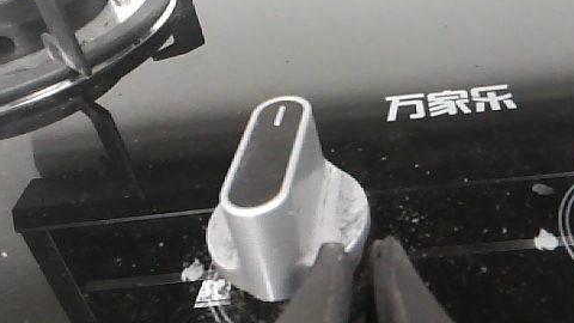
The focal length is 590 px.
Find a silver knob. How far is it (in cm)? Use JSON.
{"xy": [279, 195], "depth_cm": 12.7}
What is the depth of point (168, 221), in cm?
19.2
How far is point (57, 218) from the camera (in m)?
0.20
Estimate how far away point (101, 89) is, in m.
0.27
